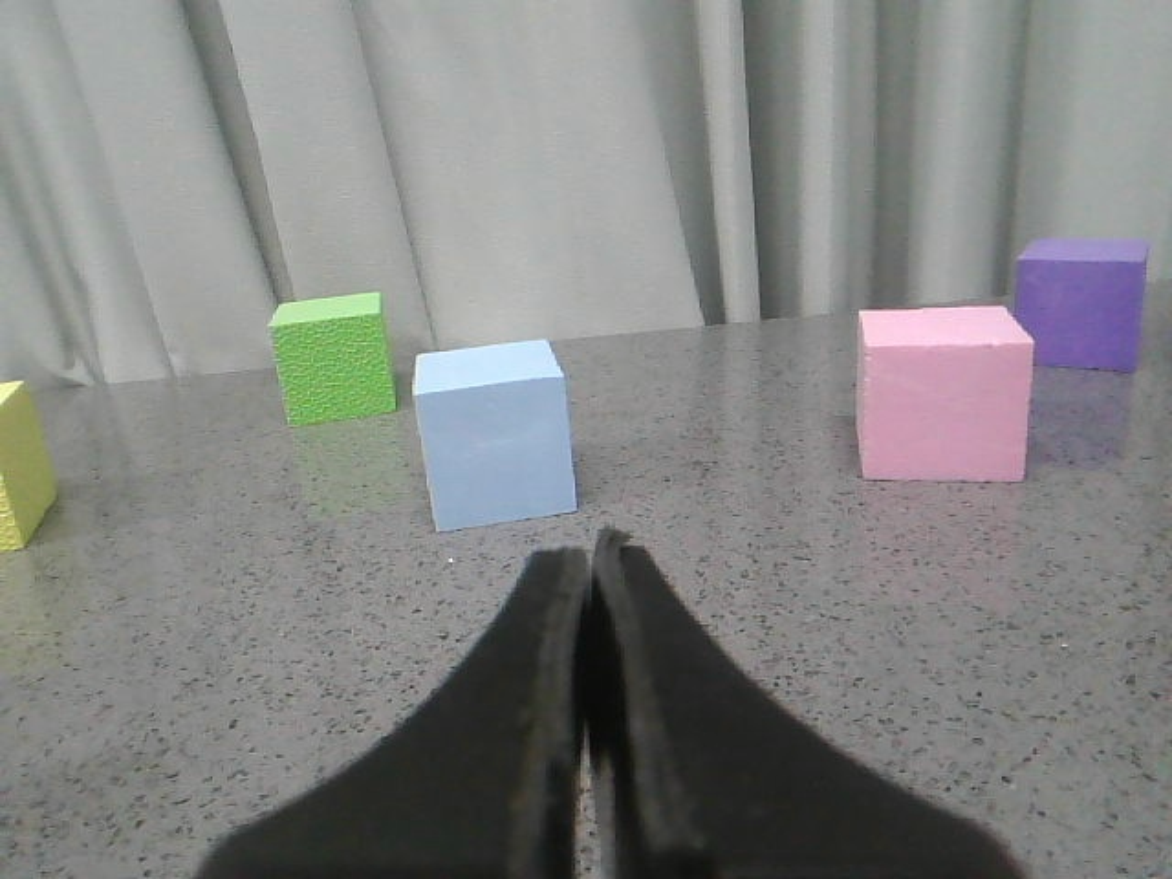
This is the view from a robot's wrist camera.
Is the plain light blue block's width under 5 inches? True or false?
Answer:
True
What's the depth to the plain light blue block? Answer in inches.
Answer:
14.2
